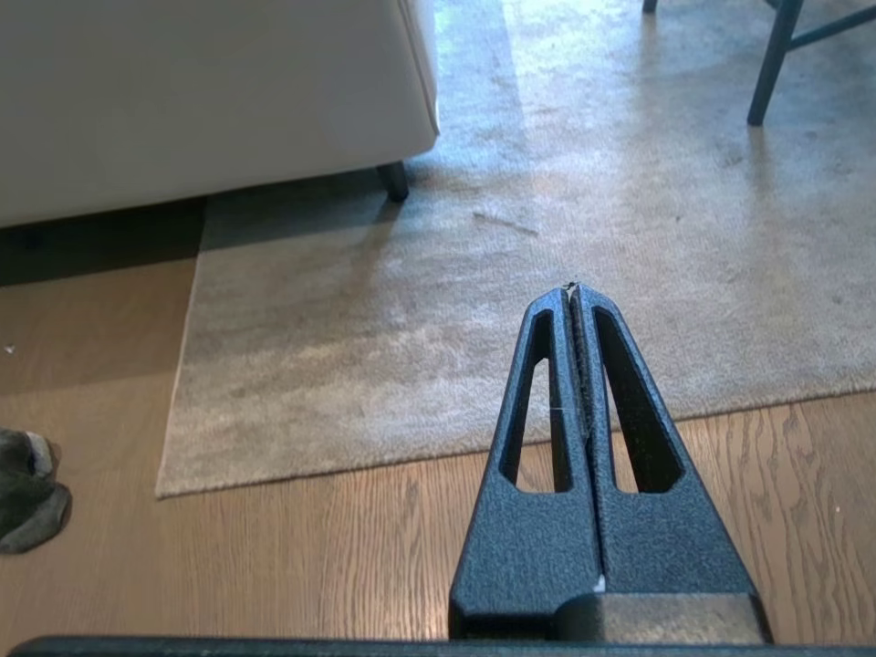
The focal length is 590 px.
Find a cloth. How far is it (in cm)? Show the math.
Position in the image: (12, 489)
Opposite edges: (8, 554), (29, 432)
Apparent size = sqrt((29 - 8)^2 + (554 - 432)^2) = 124 px
Actual size ≈ 15.5 cm
Distance from the camera = focal length * actual size / apparent size = 590 * 15.5 / 124 = 73.8 cm
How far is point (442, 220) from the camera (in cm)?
95.3
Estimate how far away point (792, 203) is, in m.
0.909
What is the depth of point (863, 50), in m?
1.062
